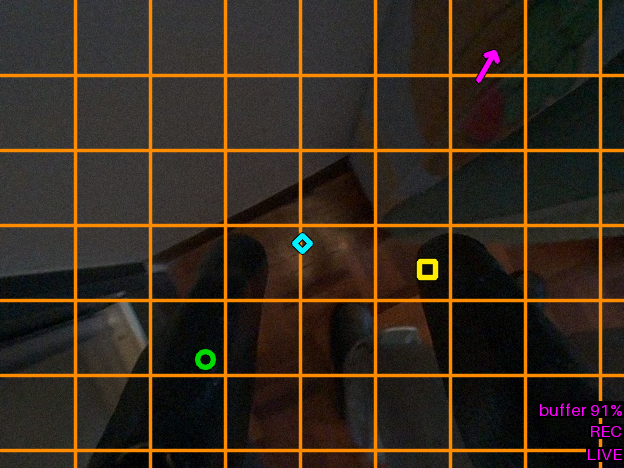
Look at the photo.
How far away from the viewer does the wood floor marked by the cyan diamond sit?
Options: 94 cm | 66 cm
66 cm

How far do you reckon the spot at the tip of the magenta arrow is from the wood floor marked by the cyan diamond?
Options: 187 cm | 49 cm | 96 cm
49 cm

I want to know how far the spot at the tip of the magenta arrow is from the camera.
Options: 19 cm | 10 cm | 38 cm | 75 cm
19 cm

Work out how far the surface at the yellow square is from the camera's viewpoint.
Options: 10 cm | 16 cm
10 cm

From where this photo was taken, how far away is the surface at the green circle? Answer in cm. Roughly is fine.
6 cm

